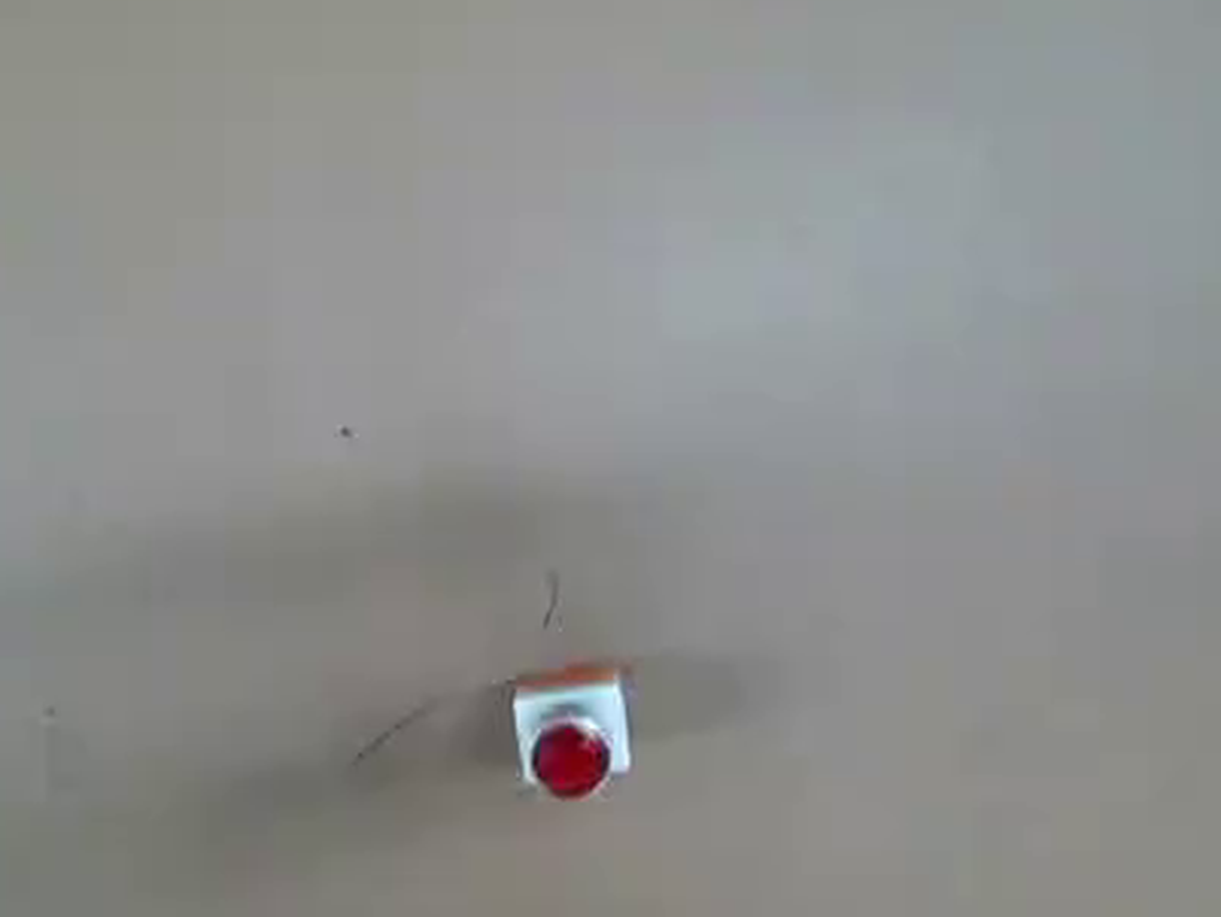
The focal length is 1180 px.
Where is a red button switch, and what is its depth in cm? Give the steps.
Location: (569, 736)
Edge pixels: (571, 718), (571, 797)
Apparent size = 797 - 718 = 79 px
Actual size ≈ 2.5 cm
Distance from the camera = focal length × actual size / apparent size = 1180 × 2.5 / 79 = 37.3 cm
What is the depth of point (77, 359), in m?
0.432
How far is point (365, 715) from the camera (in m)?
0.452
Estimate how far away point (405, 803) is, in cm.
45.7
